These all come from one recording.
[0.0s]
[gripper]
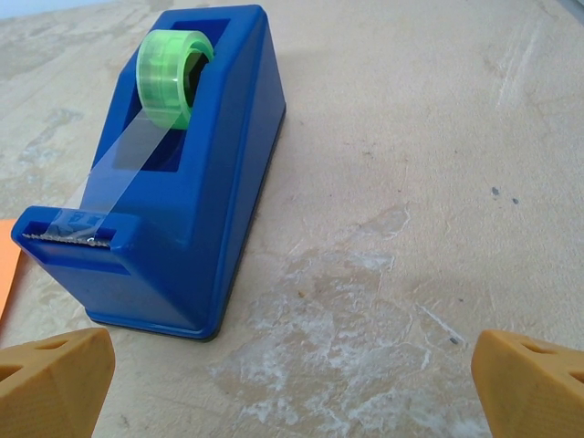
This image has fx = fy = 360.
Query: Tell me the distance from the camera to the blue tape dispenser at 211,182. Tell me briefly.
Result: It's roughly 140 mm from the lens.
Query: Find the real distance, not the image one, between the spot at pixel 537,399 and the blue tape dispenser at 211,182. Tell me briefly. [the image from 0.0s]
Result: Estimated: 117 mm.
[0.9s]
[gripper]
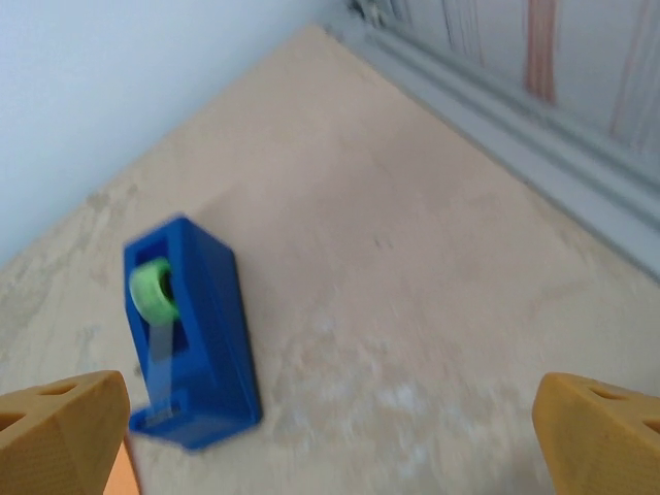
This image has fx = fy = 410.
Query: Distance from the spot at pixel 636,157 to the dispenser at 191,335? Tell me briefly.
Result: ~324 mm
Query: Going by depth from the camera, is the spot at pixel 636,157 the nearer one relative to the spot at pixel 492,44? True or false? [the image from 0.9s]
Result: True
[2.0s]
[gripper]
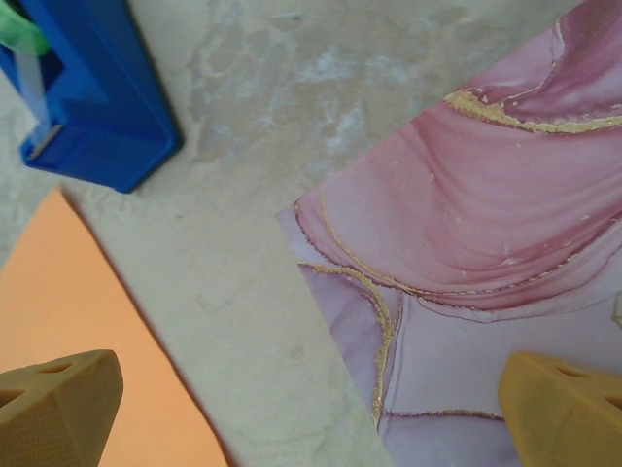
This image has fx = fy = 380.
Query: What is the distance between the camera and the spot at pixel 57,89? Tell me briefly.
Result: Close to 206 mm.
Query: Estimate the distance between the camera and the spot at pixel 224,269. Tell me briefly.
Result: Its depth is about 219 mm.
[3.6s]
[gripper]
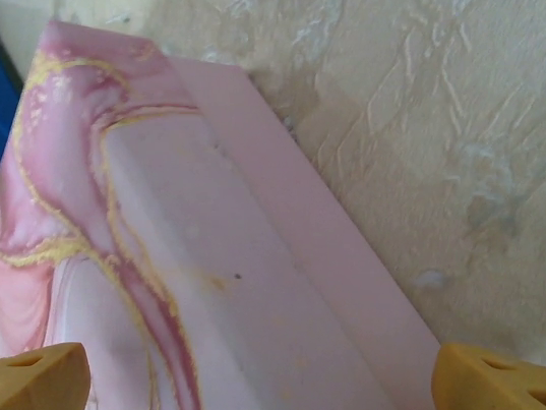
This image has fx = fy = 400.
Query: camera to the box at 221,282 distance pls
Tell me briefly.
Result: I'd estimate 86 mm.
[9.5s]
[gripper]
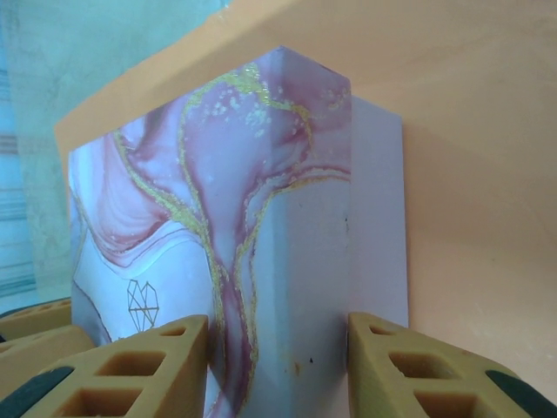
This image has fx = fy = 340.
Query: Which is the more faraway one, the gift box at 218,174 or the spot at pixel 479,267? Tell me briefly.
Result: The spot at pixel 479,267 lies farther out.
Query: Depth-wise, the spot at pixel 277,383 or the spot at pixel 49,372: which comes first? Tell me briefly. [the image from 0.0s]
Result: The spot at pixel 49,372 is nearer.
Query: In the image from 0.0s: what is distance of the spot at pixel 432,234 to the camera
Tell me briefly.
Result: The camera is 166 mm from the spot at pixel 432,234.
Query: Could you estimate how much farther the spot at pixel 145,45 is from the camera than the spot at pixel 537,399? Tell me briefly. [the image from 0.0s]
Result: It's 72 mm farther away.
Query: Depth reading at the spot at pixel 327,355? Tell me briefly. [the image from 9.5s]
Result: It's 82 mm away.
